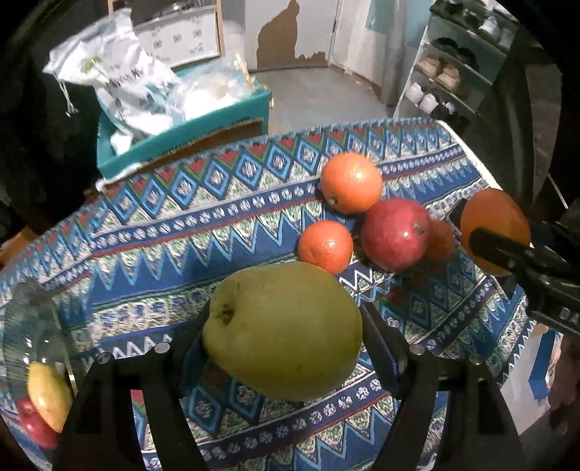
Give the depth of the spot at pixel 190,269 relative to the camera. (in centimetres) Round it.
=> 18
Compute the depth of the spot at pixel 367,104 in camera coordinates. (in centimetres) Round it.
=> 105
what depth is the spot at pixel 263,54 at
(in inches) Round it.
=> 42
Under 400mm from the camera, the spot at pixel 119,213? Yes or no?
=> Yes
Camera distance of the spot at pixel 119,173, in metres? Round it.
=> 0.29
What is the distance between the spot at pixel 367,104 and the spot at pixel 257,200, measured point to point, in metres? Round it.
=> 1.24
